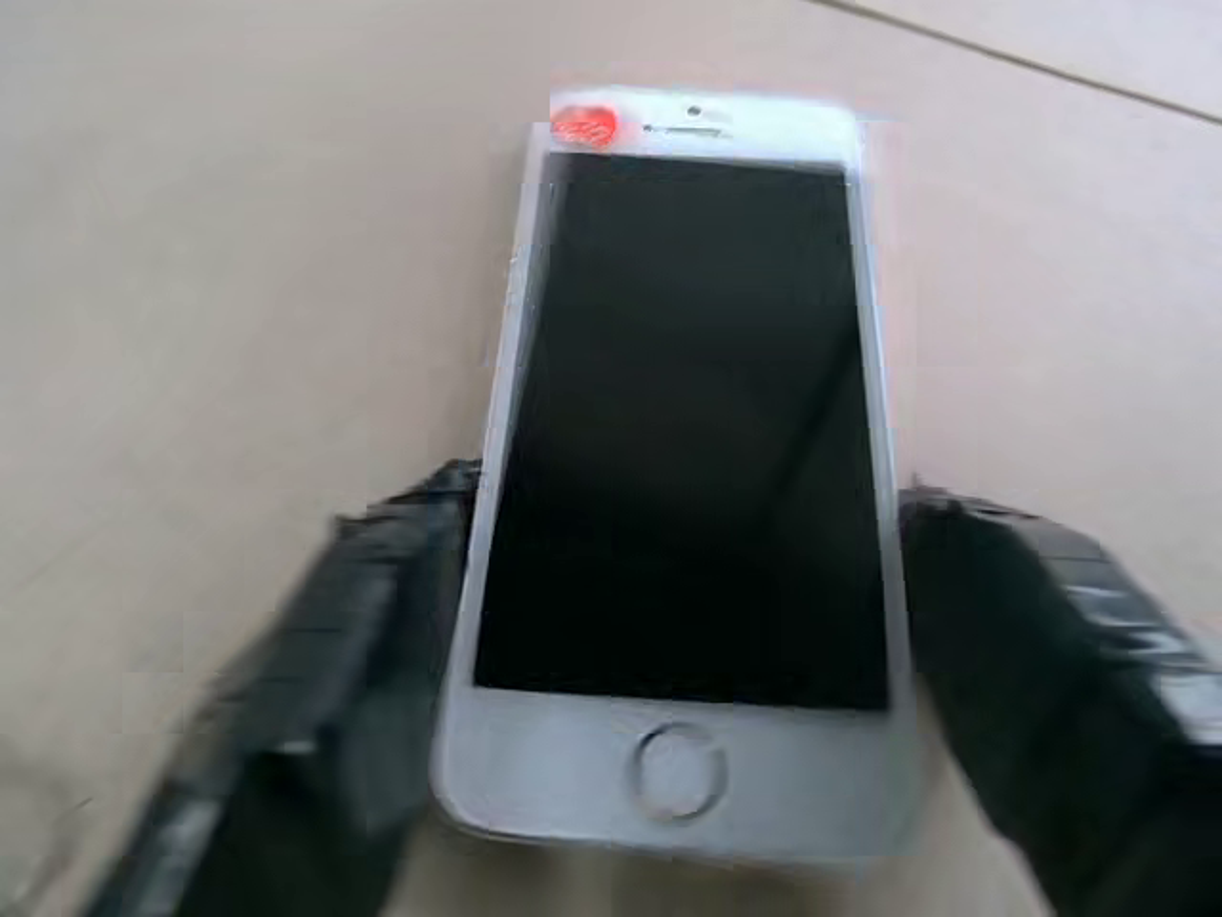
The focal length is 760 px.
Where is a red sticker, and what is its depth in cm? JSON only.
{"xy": [587, 125], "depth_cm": 12.4}
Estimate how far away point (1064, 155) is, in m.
0.135
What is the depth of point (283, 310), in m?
0.119
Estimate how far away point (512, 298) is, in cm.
10.9
